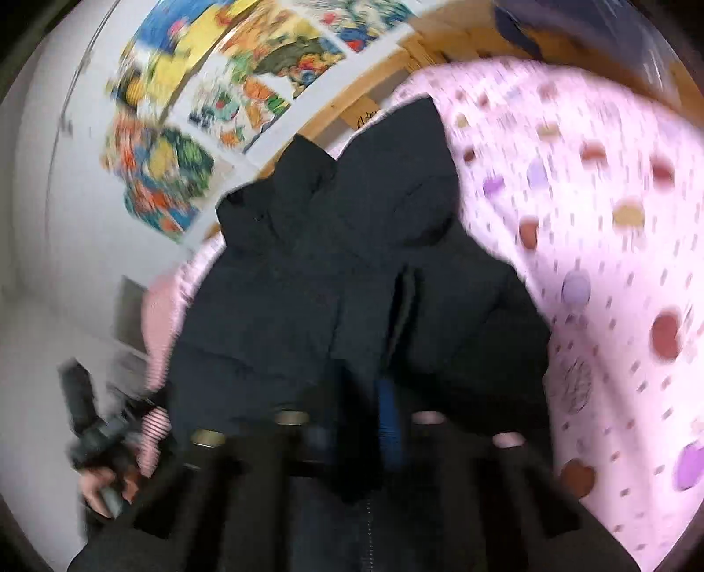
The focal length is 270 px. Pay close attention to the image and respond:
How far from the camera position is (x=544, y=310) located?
0.296 feet

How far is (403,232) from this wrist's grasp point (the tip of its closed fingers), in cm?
8.0

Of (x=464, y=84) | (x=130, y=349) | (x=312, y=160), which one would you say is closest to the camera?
(x=464, y=84)

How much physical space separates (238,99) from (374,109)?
17.91 inches

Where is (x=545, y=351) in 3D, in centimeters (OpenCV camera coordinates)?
(7.5, 2.2, 8.6)

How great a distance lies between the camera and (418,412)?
0.082 m

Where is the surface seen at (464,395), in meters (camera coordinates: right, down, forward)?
(0.045, 0.040, 0.100)

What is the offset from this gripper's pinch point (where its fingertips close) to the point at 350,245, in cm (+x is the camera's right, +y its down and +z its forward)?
(-0.4, -7.1, 5.6)

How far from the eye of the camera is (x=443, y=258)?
0.427 ft

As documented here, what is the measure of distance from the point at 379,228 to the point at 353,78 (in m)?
0.832

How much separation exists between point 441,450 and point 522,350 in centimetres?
5.6

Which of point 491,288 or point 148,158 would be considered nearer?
point 491,288

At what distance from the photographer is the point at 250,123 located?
740mm

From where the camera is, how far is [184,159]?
0.778m

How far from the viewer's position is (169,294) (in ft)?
1.623

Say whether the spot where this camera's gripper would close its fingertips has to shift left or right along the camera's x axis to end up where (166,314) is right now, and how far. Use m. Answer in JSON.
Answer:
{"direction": "left", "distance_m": 0.401}

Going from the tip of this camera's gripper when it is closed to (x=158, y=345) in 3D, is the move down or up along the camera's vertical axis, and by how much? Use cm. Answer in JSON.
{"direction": "down", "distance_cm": 6.5}

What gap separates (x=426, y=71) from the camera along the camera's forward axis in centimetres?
31.1

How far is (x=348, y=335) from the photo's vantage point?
130 mm

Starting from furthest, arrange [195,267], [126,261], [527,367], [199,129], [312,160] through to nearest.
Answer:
1. [126,261]
2. [199,129]
3. [195,267]
4. [312,160]
5. [527,367]

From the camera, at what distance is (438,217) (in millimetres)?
140

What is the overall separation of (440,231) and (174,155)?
1.072 m

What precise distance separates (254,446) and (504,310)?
105 millimetres

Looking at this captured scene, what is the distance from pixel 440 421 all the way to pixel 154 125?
1.159 meters

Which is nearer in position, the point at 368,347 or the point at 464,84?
the point at 368,347

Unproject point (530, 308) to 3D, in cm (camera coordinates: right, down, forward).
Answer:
(7.3, 0.5, 9.5)

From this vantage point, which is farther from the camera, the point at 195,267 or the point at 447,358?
the point at 195,267
